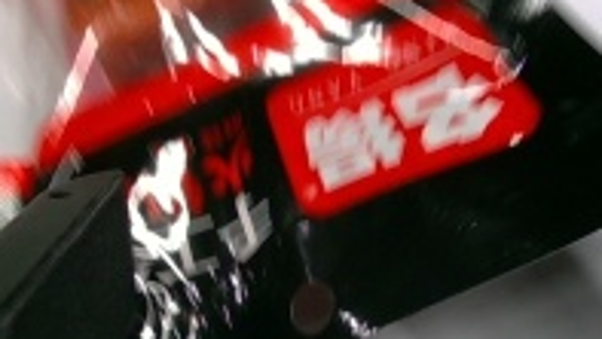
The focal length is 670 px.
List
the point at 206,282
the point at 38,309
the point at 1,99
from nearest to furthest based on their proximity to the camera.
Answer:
the point at 38,309 → the point at 206,282 → the point at 1,99

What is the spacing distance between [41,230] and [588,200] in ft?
0.22

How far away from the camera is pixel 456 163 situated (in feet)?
0.35

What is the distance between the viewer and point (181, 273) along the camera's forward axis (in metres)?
0.10

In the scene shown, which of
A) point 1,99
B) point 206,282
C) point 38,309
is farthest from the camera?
point 1,99

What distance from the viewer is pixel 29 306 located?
6.6cm

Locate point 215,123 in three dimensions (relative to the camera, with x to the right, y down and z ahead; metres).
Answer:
(-0.016, -0.009, 0.125)

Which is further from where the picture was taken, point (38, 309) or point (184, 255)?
point (184, 255)

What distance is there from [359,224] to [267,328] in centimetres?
2.2

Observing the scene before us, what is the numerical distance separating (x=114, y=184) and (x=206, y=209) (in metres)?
0.03

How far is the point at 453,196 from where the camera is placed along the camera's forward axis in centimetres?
10.5

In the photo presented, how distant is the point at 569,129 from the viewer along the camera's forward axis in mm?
104

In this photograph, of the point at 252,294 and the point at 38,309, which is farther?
the point at 252,294

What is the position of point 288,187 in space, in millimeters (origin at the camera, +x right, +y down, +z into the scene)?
(-2, 3, 114)

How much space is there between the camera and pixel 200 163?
4.83 inches

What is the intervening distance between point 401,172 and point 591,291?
3.8 centimetres

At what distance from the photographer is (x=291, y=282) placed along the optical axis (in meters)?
0.11

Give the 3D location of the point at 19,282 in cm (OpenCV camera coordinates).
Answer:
(-2.8, 1.1, 6.7)

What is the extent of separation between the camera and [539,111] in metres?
0.11

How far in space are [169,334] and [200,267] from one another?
1.1cm

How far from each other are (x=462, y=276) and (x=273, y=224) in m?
0.03

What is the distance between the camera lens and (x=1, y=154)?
0.16 meters
